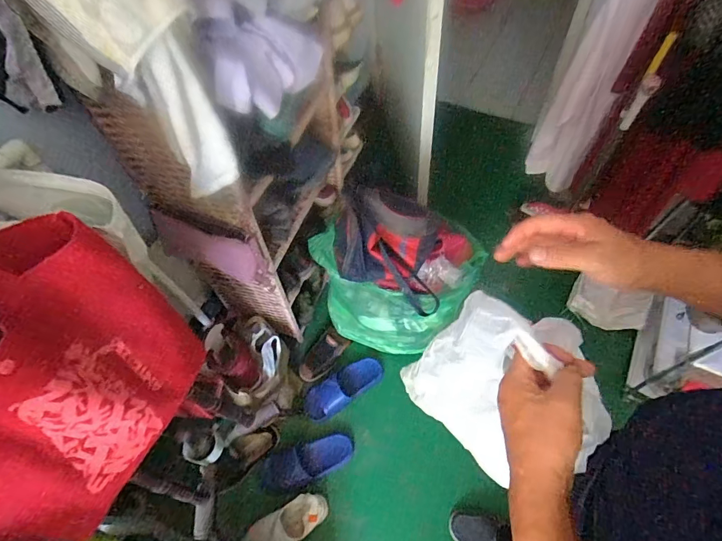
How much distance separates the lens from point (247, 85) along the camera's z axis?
71.0 cm

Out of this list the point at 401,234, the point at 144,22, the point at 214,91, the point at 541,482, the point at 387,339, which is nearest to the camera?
the point at 541,482

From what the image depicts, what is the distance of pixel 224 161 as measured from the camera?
2.382ft

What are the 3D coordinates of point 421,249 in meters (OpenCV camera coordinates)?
(0.181, -0.061, 1.178)

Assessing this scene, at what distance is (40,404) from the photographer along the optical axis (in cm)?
41.9

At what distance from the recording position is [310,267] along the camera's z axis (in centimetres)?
134.3

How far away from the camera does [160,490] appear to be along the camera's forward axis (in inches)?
44.24

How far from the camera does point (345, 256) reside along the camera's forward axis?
1.226 metres

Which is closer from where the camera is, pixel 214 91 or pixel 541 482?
pixel 541 482

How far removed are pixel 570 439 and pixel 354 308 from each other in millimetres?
987

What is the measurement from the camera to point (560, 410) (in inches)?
13.02

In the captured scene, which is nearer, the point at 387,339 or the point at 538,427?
the point at 538,427

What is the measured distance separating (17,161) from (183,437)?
77.3 cm

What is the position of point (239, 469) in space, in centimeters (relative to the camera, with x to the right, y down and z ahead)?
(-36.0, 59.8, 125.9)

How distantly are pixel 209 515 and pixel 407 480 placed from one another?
0.628 meters

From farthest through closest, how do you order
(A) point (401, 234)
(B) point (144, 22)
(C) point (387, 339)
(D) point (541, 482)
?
(C) point (387, 339)
(A) point (401, 234)
(B) point (144, 22)
(D) point (541, 482)

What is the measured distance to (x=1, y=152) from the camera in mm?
808

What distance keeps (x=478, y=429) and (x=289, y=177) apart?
2.753 ft

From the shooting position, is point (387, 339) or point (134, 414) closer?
point (134, 414)

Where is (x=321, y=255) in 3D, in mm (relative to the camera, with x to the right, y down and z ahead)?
(-117, -44, 1258)

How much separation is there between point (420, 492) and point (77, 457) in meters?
1.168

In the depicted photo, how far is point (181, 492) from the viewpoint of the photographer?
3.762 ft

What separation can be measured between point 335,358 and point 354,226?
1.811 ft
